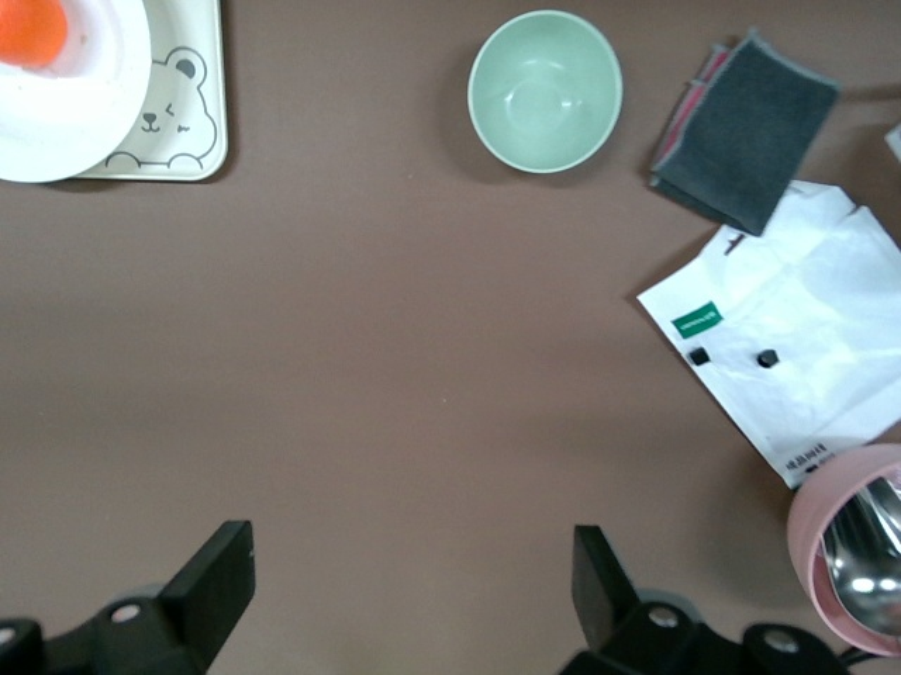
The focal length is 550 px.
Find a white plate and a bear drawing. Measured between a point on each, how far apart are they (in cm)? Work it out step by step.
White plate: pixel (66, 113), depth ≈ 47.7 cm
Bear drawing: pixel (173, 132), depth ≈ 48.0 cm
Difference across the image ≈ 9.5 cm
Depth difference = 48.0 - 47.7 = 0.3 cm
Distance = √(difference across the image² + depth difference²) = √(9.5² + 0.3²) = 9.5 cm
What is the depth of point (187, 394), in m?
0.54
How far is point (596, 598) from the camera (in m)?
0.12
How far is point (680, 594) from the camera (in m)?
0.59
